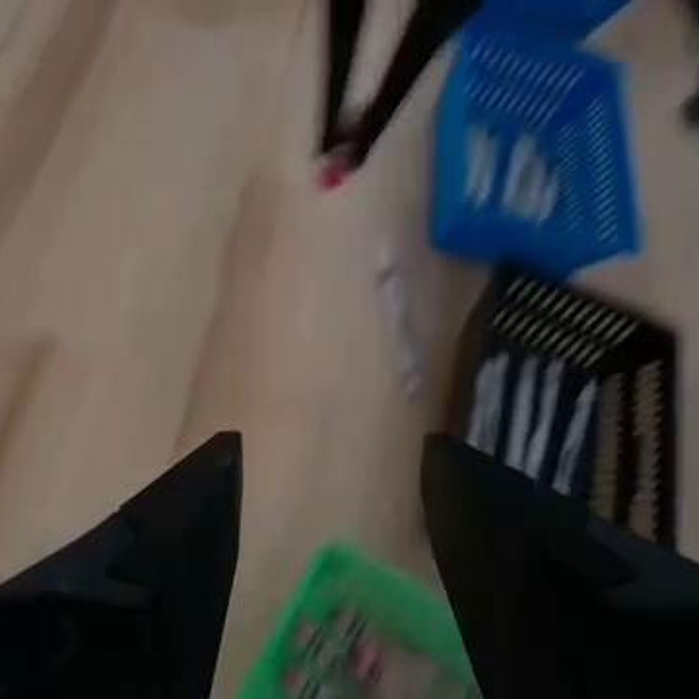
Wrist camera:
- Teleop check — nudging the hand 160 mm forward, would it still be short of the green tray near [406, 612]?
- no
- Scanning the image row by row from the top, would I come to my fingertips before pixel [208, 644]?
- Yes.
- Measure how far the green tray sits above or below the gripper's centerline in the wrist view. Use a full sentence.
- The tool-frame vertical offset from the gripper line to the green tray comes out to 135 mm down.
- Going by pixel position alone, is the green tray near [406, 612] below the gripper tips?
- Yes.
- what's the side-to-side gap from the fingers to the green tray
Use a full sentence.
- The side-to-side move that centers the gripper on the green tray is 43 mm right.
